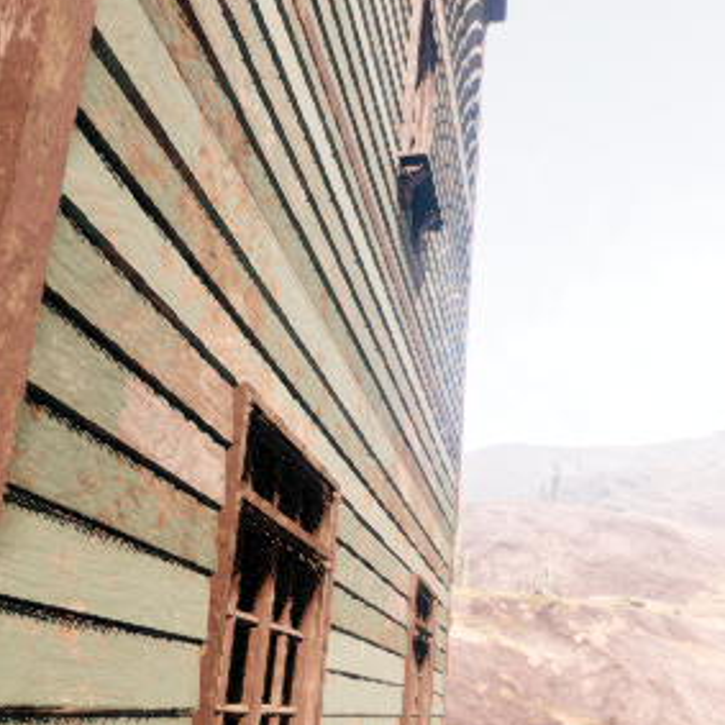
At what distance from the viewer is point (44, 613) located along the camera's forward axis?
1.62m

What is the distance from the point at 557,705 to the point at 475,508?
43.7 meters

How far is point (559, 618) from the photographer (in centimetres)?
3381

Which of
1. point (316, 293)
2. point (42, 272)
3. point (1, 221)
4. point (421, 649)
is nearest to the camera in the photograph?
point (1, 221)

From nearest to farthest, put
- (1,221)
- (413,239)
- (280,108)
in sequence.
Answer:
(1,221), (280,108), (413,239)

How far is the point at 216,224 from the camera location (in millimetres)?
2627

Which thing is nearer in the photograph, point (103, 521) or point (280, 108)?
point (103, 521)

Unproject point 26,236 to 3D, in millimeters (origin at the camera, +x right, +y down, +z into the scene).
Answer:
(-664, -247, 1563)

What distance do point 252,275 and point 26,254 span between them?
1.40 meters

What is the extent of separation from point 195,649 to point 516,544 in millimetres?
63651

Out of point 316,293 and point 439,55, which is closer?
point 316,293

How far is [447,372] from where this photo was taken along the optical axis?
836cm

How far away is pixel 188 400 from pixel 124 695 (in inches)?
33.4

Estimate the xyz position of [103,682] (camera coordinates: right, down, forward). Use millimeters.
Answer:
(-622, 774, 1822)

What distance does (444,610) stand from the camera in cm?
850

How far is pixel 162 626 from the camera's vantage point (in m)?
2.13

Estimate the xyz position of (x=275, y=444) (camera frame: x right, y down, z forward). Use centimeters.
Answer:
(-36, 33, 322)

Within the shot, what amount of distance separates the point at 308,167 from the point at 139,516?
2.03 meters

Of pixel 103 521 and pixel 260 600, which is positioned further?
pixel 260 600

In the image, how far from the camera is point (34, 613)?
5.19ft

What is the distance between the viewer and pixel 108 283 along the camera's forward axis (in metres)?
1.94

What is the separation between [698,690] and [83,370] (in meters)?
32.6

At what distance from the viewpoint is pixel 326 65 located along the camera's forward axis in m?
3.95
